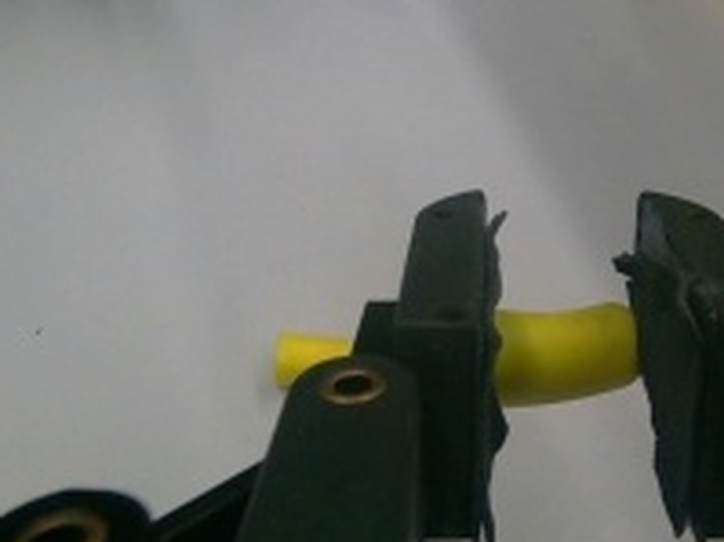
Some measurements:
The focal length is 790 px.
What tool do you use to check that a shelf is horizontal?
A spirit level
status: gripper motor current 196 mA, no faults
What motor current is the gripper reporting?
The gripper motor current is 196 mA.
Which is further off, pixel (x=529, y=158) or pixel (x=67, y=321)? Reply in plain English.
Pixel (x=529, y=158), I'd say.
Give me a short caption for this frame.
Yellow piece between dark gripper jaws
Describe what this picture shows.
A dark gripper with worn, ragged pads is open around a curved yellow piece, with another yellow end sticking out to the left, against a plain pale grey surface.
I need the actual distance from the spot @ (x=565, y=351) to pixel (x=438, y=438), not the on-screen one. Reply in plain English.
Around 1.2 inches, point to point.
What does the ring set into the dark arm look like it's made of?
It looks like a brass or copper-coloured metal.
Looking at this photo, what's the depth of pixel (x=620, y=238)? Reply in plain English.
9.1 inches.
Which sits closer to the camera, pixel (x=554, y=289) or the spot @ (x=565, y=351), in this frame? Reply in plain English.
The spot @ (x=565, y=351) is closer.
